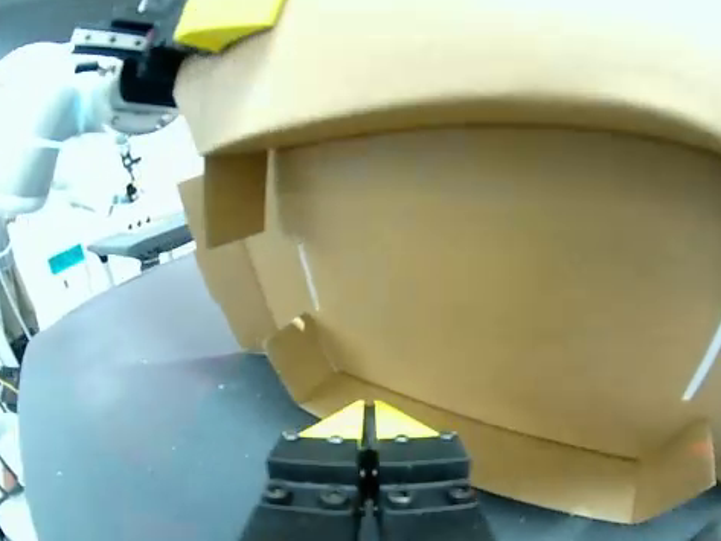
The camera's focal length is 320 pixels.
**When you look at this photo, can you tell me which of the two, the spot at (x=586, y=369) or the spot at (x=450, y=488), is positioned farther away from the camera that took it? Use a full sentence.**
For the spot at (x=586, y=369) versus the spot at (x=450, y=488), the deeper object is the spot at (x=586, y=369).

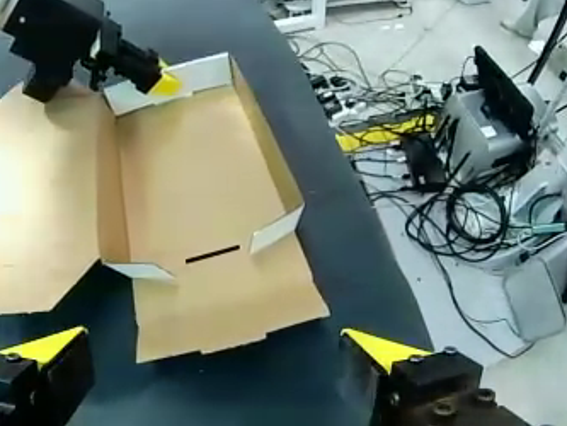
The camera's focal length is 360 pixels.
**When you look at this photo, can you tell me which of the two, the spot at (x=114, y=224) or the spot at (x=48, y=392), is positioned farther away from the camera that took it? Use a full sentence.**
For the spot at (x=114, y=224) versus the spot at (x=48, y=392), the deeper object is the spot at (x=114, y=224).

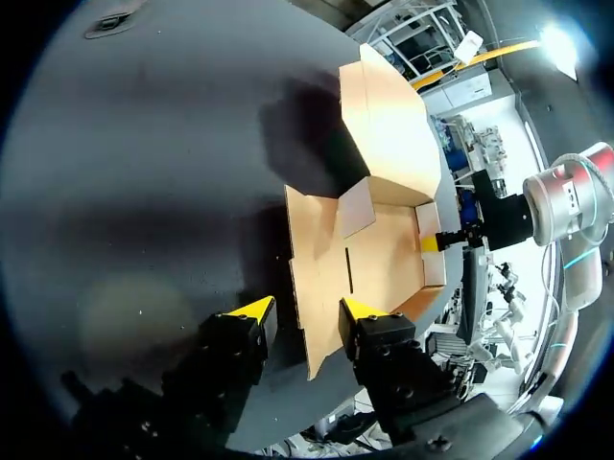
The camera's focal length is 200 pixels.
**When you look at this photo, can you tell me which of the two, the spot at (x=450, y=177) or the spot at (x=323, y=276), is positioned farther away from the camera that took it? Use a full sentence.**
For the spot at (x=450, y=177) versus the spot at (x=323, y=276), the deeper object is the spot at (x=450, y=177).

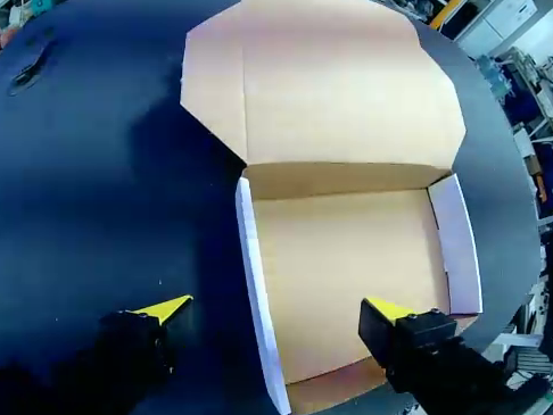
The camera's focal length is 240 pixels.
**When you look at this photo, can you tell me which of the two, the spot at (x=422, y=301) or the spot at (x=336, y=151), is positioned farther away from the camera that took it? Use a full sentence.**
For the spot at (x=422, y=301) versus the spot at (x=336, y=151), the deeper object is the spot at (x=422, y=301).

